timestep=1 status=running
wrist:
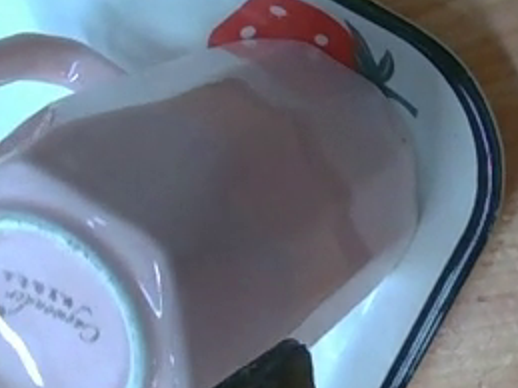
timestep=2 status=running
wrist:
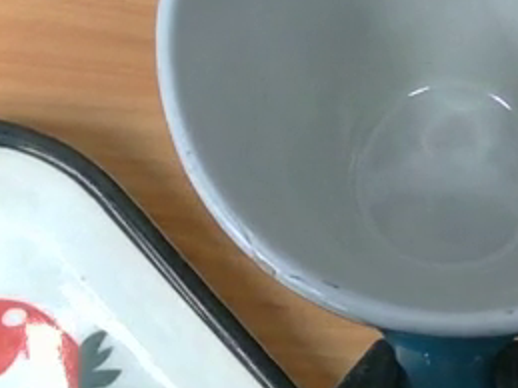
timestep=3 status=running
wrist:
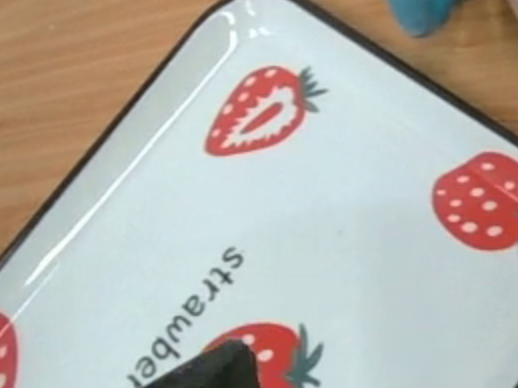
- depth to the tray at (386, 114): 0.430 m.
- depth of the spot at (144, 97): 0.486 m.
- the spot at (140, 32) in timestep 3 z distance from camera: 0.529 m.
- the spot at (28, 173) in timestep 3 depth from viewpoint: 0.530 m.
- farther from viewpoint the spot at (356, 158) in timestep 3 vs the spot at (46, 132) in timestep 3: The spot at (46, 132) in timestep 3.
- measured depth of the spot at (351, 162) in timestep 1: 0.216 m.
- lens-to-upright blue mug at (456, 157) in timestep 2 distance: 0.157 m.
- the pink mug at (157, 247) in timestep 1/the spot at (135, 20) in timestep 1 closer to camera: The pink mug at (157, 247) in timestep 1.
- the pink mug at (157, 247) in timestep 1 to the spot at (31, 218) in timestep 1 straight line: 0.023 m.
